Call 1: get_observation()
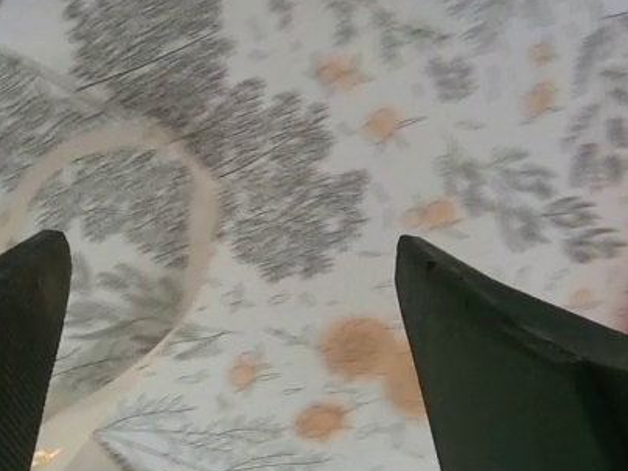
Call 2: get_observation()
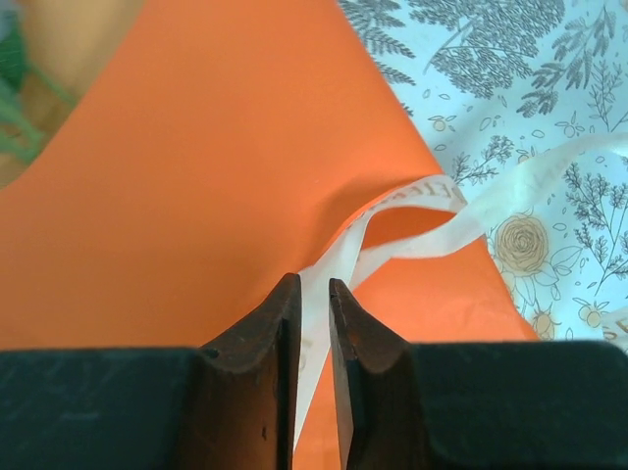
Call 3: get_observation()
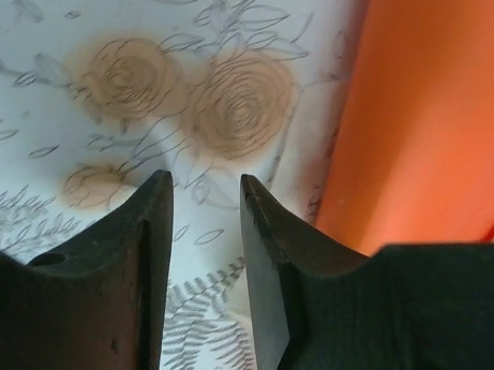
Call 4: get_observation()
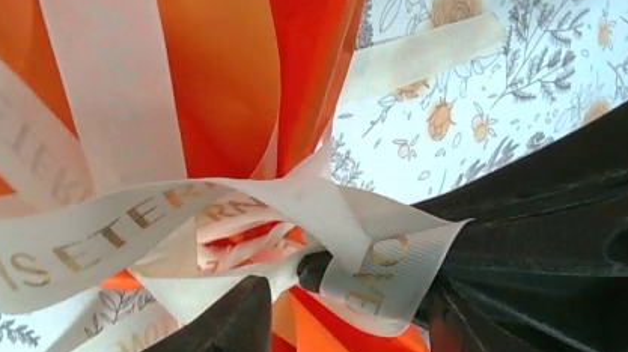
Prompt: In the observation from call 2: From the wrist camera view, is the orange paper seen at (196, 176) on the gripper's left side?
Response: Yes

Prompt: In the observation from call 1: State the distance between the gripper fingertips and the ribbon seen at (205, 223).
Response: Around 0.089 m, I'd say.

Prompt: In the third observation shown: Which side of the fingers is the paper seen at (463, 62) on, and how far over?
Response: Roughly 0.088 m right.

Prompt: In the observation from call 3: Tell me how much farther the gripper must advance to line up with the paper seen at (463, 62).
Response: Approximately 0.028 m.

